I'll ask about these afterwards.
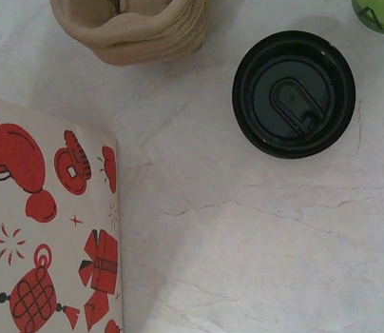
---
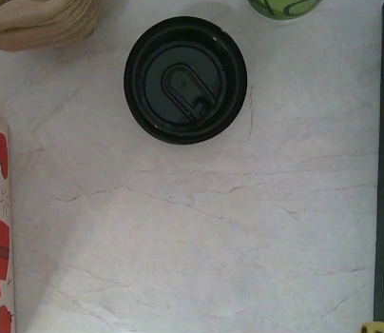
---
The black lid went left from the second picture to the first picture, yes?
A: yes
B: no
B
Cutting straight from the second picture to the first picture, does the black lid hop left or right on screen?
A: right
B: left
A
